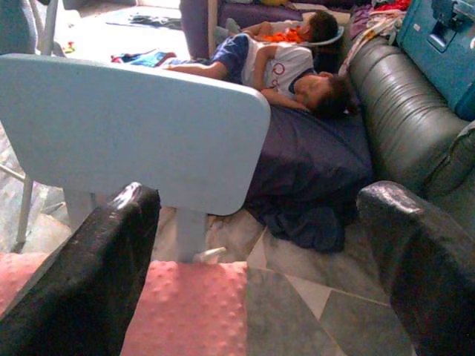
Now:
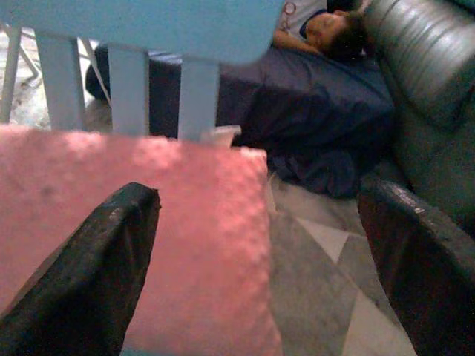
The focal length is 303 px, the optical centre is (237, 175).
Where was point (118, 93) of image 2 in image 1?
hidden
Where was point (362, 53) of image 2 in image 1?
[345, 111]
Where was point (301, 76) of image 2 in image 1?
[288, 141]
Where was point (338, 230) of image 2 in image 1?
[322, 286]
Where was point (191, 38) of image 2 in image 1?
[183, 197]
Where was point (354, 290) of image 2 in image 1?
[335, 345]
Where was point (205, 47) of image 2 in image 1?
[194, 203]
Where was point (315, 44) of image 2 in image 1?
[302, 101]
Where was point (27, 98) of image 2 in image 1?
hidden
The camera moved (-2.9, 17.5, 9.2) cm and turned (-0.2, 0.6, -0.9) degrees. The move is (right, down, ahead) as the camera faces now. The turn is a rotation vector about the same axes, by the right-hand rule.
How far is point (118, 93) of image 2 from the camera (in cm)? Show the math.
In image 1: hidden, so can't triangulate
Depth ≈ 37.2 cm
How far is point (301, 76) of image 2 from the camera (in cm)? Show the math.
In image 1: (288, 141)
Lens distortion: small
Without the rotation = (288, 141) rotated by (0.2, -0.6, 0.9) degrees = (285, 141)
Shift in y = 141 - 76 = 65 px
Pixels from centre = 141 - 175 = -34 px
Depth = (focal length · move down - pixels from centre · move ahead) / shift = (303 · 17.5 - (-34) · 9.2) / 65 = (5302.5 - (-312.8)) / 65 = 5615.3 / 65 = 86.4 cm
